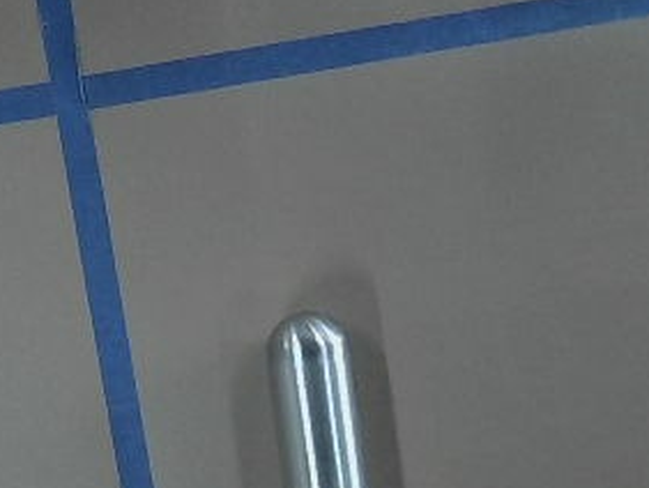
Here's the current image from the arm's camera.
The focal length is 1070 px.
the spot at [390, 164] distance to camera: 31.6 centimeters
the spot at [228, 470] camera range: 31.3 centimeters
depth reading for the spot at [339, 166]: 31.5 centimeters
